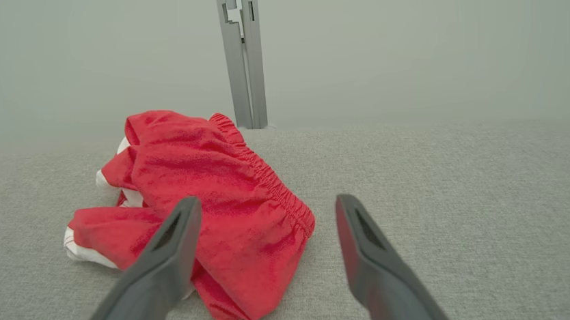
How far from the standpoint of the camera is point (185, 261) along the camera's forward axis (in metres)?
0.09

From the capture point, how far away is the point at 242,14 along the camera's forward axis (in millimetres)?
677

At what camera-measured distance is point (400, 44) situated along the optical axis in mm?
688

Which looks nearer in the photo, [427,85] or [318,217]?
[318,217]

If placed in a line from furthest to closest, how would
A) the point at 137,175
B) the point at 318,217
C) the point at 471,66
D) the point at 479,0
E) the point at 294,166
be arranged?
the point at 471,66 → the point at 479,0 → the point at 294,166 → the point at 318,217 → the point at 137,175

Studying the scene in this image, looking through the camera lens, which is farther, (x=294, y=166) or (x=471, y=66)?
(x=471, y=66)

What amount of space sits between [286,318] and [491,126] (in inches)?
15.00

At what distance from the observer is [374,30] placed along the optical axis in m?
0.68

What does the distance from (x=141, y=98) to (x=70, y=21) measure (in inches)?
8.43

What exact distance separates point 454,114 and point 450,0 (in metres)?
0.23

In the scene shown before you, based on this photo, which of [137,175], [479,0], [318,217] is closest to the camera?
[137,175]

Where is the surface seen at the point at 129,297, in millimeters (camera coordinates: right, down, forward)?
(-33, 29, 68)

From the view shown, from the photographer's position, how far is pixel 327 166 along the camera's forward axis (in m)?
0.36

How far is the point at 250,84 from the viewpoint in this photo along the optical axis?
0.75 meters

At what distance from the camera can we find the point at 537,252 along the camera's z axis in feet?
0.83

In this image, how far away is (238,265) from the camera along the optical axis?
0.20 meters

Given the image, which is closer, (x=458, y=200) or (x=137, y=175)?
(x=137, y=175)

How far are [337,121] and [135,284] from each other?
730 millimetres

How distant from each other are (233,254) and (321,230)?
0.328 feet

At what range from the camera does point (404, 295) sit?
0.07 meters

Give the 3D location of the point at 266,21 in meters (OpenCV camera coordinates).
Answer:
(-0.038, -0.274, 0.681)

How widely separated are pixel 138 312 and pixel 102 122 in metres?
0.87

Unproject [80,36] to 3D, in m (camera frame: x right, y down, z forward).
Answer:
(-0.447, -0.272, 0.710)
